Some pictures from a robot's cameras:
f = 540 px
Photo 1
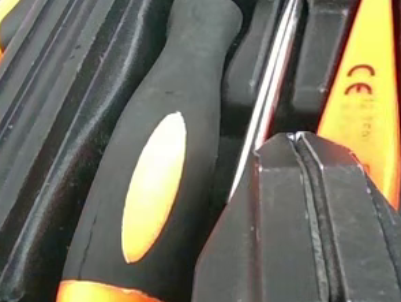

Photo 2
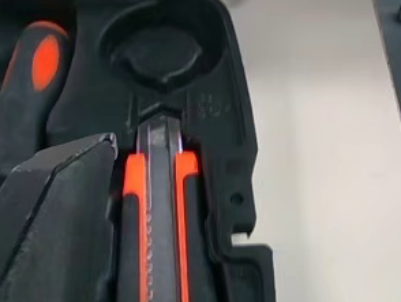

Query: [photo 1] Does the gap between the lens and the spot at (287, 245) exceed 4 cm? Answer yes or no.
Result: yes
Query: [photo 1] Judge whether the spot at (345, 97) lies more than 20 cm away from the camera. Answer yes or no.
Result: no
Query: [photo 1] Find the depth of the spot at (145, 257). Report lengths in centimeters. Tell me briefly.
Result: Roughly 9.4 cm from the viewpoint.
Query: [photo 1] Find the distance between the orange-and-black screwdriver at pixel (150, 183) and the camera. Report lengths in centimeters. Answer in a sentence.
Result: Its depth is about 10.0 cm.
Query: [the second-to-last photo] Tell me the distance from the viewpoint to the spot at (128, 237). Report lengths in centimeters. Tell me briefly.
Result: Close to 9.5 cm.
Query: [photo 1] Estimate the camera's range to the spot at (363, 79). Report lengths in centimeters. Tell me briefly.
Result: About 10.6 cm.
